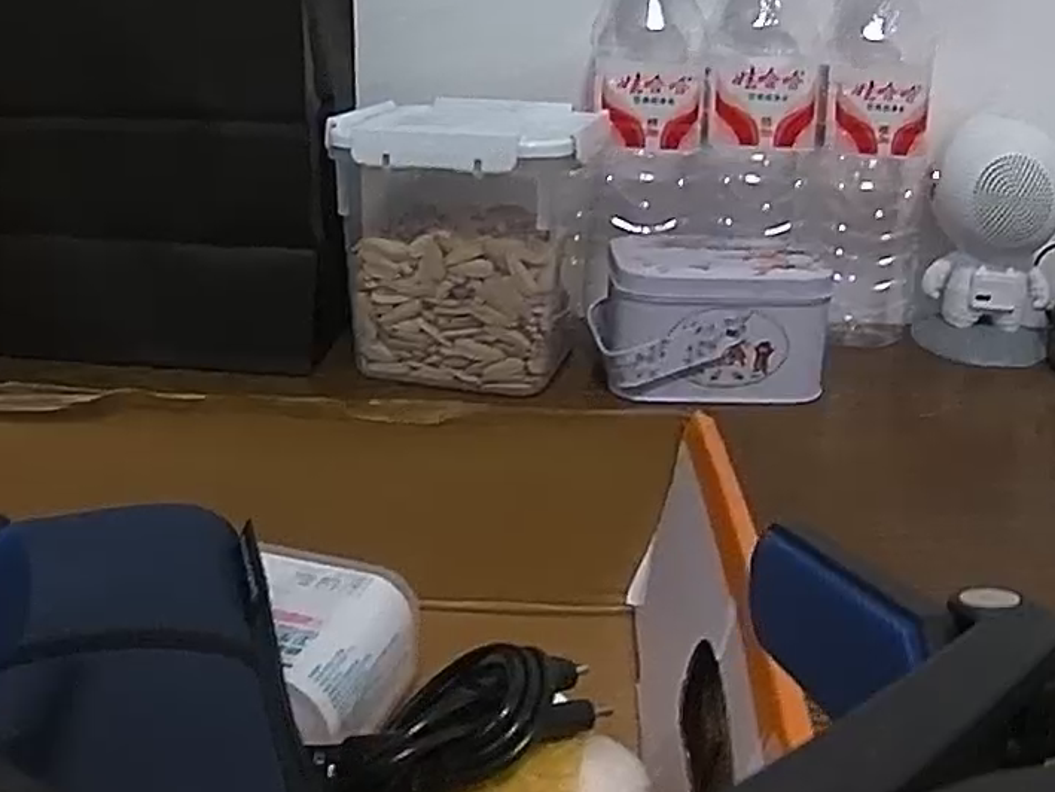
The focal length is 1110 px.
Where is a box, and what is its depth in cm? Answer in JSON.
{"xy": [462, 194], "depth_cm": 50.2}
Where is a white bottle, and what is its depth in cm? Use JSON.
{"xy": [883, 54], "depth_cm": 54.4}
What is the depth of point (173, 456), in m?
0.34
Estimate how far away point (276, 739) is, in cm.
17.6
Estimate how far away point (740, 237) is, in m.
0.55
